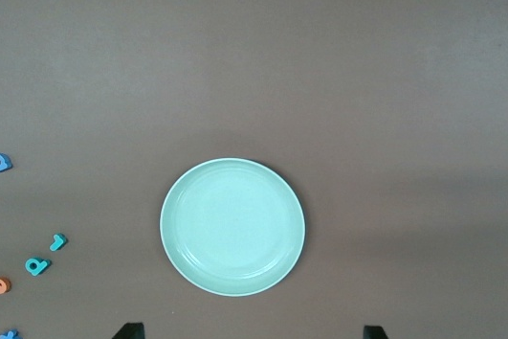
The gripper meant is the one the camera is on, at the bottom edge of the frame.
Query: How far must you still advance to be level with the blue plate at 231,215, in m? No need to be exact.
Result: Looking down the gripper's axis, the fingertips are behind the blue plate at 231,215 by 0.36 m.
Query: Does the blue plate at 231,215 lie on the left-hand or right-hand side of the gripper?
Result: To reach the blue plate at 231,215, the hand has to go left.
